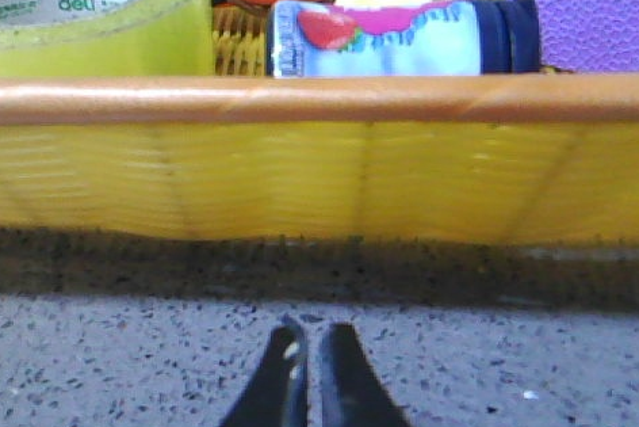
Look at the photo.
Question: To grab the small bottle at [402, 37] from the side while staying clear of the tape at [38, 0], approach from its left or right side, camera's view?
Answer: right

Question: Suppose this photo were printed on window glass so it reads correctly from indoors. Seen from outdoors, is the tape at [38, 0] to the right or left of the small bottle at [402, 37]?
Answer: right

